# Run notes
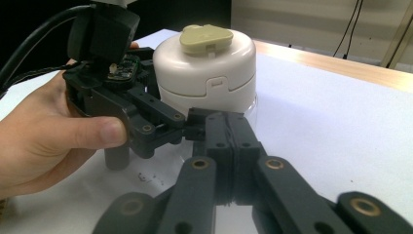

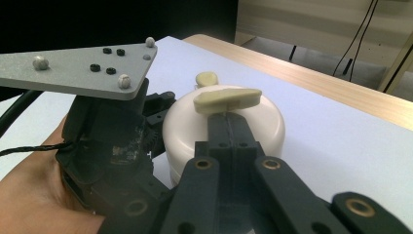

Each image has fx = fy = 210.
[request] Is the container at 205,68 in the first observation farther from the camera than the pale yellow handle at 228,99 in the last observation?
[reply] Yes.
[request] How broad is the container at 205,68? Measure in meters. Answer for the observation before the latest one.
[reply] 0.071
